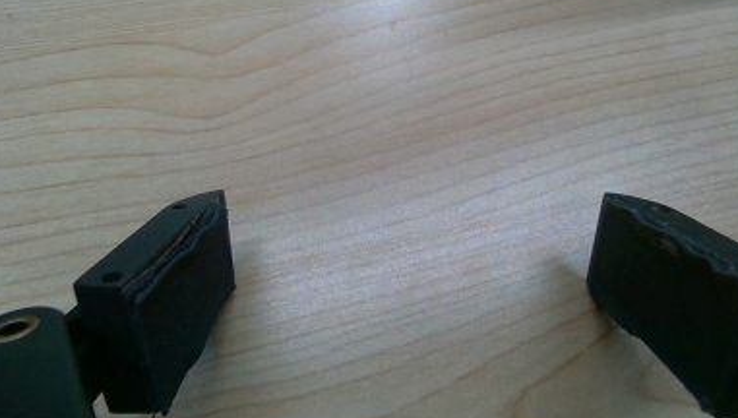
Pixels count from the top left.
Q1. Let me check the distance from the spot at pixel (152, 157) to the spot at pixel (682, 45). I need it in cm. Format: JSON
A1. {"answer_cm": 16.7}

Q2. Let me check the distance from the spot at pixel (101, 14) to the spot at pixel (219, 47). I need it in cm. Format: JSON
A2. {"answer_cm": 4.5}

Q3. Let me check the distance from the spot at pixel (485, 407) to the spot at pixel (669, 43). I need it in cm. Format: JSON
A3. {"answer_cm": 12.8}

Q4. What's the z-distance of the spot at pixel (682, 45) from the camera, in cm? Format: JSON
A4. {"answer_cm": 13.4}

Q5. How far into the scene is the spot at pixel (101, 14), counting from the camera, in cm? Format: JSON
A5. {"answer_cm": 14.1}

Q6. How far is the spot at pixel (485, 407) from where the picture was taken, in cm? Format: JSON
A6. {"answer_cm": 9.0}

